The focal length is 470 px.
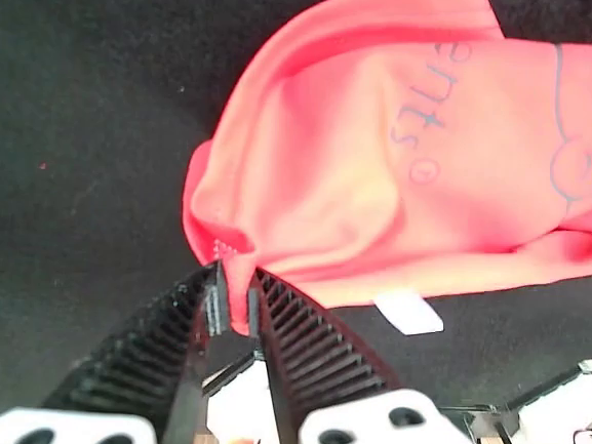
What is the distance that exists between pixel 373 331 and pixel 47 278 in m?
0.190

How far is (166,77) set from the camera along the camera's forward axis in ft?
0.601

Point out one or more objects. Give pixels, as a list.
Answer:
- red shirt (390, 166)

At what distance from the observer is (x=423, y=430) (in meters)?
0.077

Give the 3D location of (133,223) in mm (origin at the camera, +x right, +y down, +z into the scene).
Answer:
(-77, 0, 218)

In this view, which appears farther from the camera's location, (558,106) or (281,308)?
(558,106)

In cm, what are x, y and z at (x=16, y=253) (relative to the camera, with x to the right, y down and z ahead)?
(-13.6, 1.6, 22.4)

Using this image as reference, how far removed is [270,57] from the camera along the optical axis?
0.561 ft

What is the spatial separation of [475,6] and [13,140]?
19.4 centimetres

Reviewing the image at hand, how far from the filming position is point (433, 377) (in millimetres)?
327

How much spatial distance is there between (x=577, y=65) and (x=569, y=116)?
0.021m

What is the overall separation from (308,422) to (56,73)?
0.547ft

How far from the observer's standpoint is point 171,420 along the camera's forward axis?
0.081 metres

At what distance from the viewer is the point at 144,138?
0.196m

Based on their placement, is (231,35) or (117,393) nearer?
(117,393)

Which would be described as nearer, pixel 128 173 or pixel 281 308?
pixel 281 308

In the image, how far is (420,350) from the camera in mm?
309

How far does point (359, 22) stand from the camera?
0.561 ft
